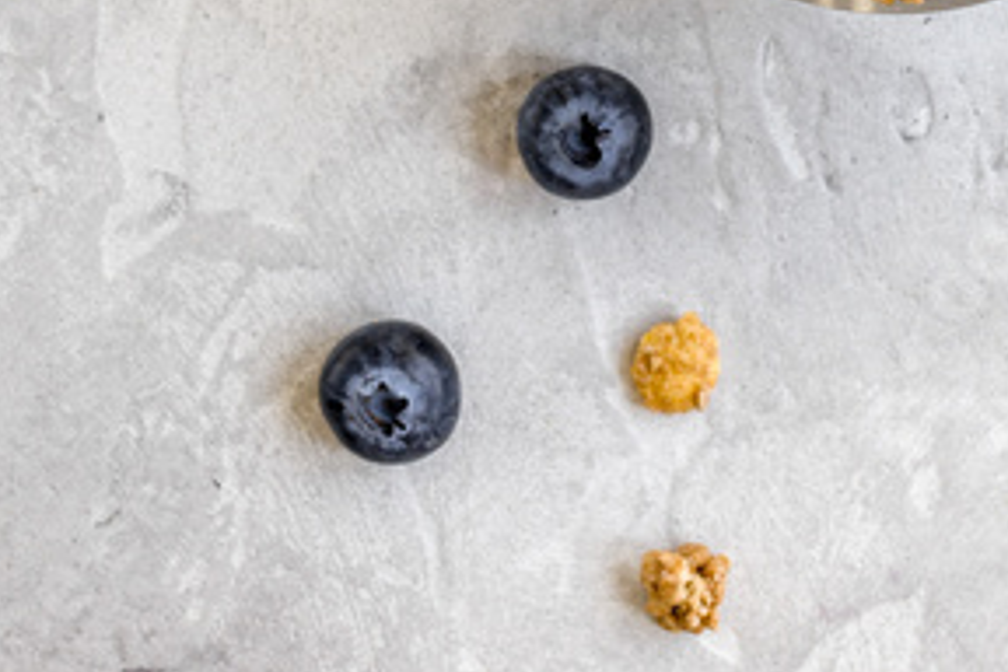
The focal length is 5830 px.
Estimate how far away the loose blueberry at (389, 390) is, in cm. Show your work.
Opposite edges: (389, 319), (389, 462)
Actual size ≈ 2.0 cm
Apparent size = 462 - 319 = 143 px
Depth = focal length * actual size / apparent size = 5830 * 2.0 / 143 = 81.5 cm
